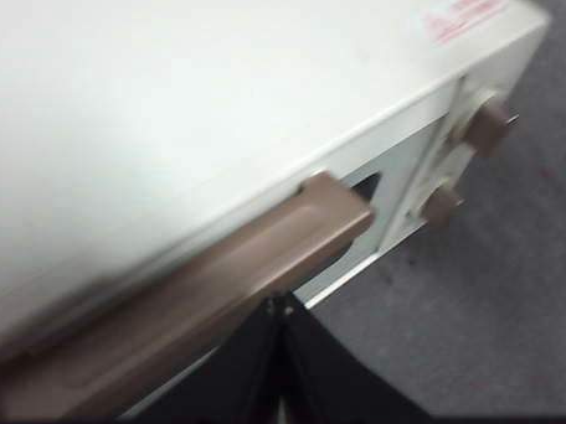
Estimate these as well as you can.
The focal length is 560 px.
Relative to where the jaws point in the wrist view, the oven at <160, 86> is 3.5 centimetres up.
Relative to my fingers, the oven at <160, 86> is on my left.
Counting only the direction the gripper points, the oven at <160, 86> is ahead of the jaw tips by 11.8 centimetres.
